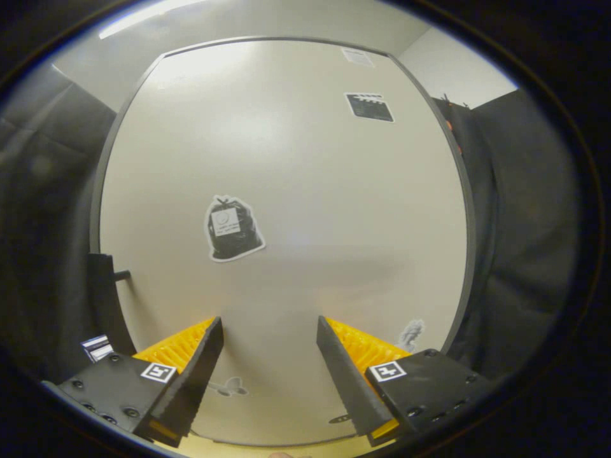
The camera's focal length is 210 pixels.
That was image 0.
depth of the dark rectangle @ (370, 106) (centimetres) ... 16.3
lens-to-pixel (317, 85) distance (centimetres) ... 16.2
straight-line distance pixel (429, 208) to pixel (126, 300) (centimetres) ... 28.2
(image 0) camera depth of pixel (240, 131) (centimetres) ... 14.9
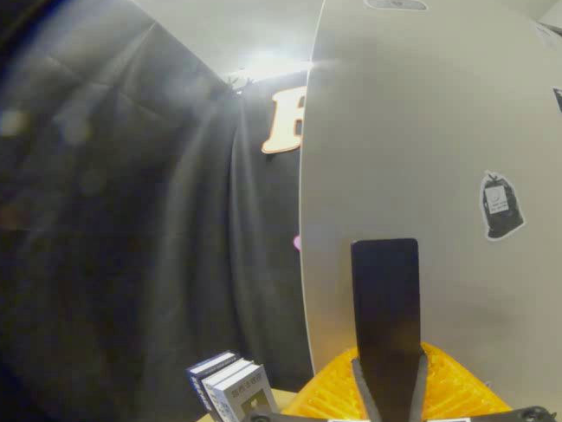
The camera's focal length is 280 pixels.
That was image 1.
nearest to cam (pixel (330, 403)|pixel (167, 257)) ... pixel (330, 403)
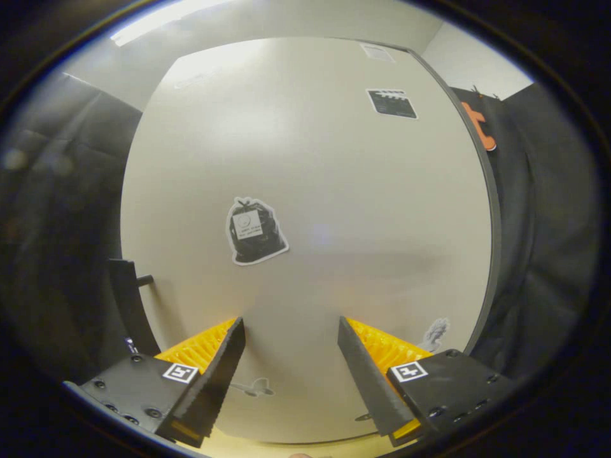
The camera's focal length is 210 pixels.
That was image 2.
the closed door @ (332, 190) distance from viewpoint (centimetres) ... 14.7
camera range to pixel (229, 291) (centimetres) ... 13.9
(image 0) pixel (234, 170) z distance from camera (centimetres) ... 14.5
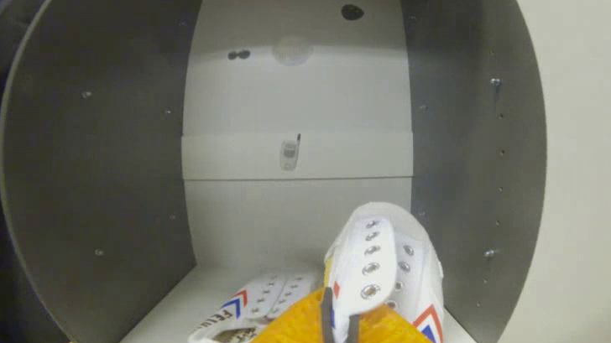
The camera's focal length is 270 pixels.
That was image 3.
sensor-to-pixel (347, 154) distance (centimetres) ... 37.1
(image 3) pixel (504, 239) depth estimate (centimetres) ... 15.4
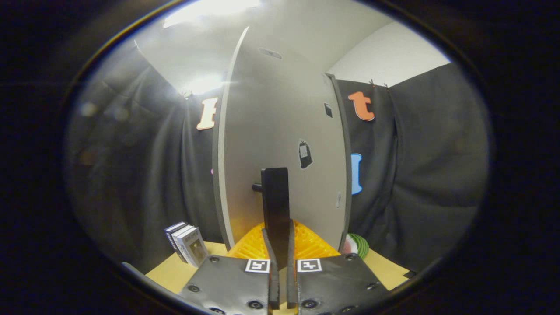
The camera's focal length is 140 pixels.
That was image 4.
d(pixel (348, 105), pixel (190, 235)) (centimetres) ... 129.1
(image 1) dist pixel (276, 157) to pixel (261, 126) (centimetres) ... 19.2
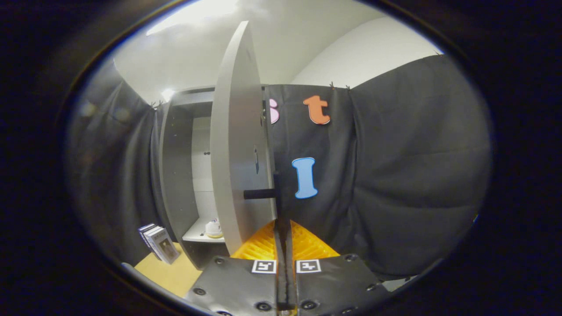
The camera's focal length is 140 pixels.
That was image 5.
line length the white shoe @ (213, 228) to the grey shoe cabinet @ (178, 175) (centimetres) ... 25.7
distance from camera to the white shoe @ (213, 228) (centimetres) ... 36.9
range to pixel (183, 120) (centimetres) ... 47.8
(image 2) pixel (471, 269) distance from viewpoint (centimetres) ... 13.9
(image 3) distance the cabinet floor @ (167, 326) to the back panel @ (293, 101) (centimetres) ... 35.4
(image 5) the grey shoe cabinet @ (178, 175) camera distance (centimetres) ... 42.8
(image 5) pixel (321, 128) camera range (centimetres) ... 105.5
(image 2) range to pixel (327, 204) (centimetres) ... 14.6
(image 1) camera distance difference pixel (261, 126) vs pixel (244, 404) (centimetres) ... 60.6
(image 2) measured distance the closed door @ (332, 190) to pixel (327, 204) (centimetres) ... 1.3
